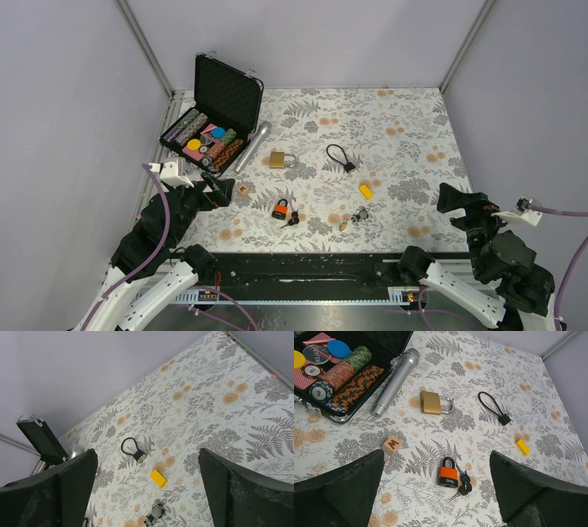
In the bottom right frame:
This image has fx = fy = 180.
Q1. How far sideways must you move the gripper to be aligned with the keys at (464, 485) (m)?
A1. Right by 0.066 metres.

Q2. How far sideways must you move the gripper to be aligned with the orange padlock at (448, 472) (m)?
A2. Right by 0.025 metres.

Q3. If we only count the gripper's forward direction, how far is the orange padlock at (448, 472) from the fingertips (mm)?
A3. 106 millimetres.

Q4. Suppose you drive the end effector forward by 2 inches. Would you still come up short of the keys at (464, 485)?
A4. Yes.

